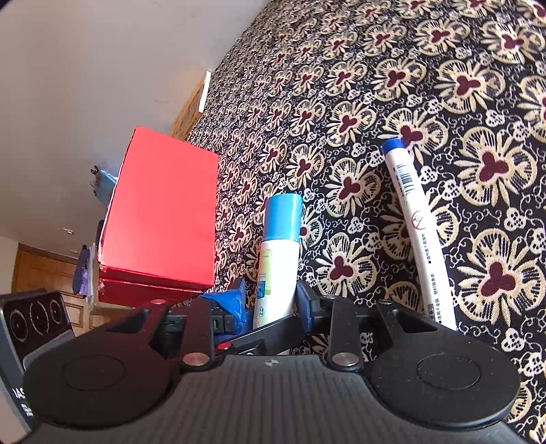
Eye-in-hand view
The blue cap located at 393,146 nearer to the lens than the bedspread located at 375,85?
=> yes
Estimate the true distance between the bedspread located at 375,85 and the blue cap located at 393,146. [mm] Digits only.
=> 79
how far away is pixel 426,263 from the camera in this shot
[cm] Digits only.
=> 10.1
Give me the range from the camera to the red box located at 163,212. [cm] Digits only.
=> 27.9
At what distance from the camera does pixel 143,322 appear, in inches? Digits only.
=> 2.9
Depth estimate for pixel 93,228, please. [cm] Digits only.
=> 139.7
